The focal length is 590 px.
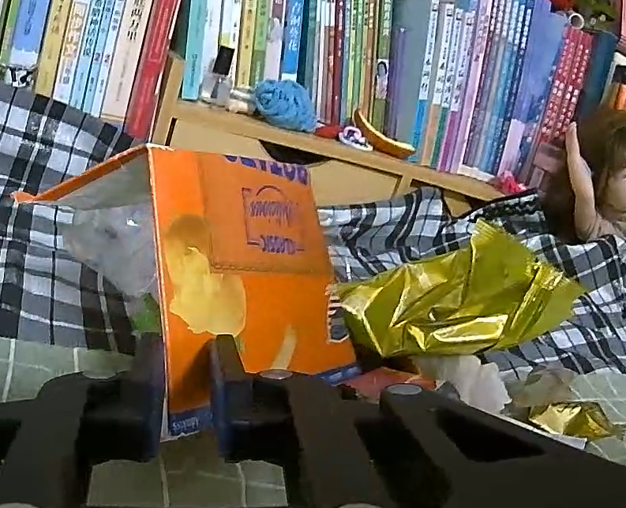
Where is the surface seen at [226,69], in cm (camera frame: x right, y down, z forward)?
(-7.7, -17.0, 52.2)

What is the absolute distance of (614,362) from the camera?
47.1cm

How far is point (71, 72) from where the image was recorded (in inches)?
18.27

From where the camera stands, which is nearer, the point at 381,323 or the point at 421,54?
the point at 381,323

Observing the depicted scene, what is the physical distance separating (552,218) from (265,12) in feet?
1.232

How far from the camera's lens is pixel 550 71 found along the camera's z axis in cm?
64.6

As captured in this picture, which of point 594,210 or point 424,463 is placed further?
point 594,210

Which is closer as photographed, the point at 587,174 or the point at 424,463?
the point at 424,463

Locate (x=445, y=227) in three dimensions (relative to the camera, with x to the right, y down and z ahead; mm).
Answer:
(141, -26, 615)

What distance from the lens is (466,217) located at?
62.5 centimetres

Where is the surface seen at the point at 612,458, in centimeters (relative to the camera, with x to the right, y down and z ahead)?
(19.2, 12.8, 31.9)

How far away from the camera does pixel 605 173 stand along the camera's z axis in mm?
573

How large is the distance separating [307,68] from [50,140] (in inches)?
10.56

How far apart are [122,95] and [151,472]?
0.364 meters

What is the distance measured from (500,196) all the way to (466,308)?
366 mm

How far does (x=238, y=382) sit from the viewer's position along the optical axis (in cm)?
11.2

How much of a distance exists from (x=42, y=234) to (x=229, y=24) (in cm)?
28.6

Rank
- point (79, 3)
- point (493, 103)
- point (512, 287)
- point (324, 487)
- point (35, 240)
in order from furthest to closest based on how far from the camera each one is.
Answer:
point (493, 103)
point (79, 3)
point (35, 240)
point (512, 287)
point (324, 487)

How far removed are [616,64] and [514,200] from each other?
0.255m

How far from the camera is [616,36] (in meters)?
0.639

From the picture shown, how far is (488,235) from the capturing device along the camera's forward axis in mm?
272

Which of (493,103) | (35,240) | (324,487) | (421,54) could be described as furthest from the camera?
(493,103)

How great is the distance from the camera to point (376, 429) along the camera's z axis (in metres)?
0.093
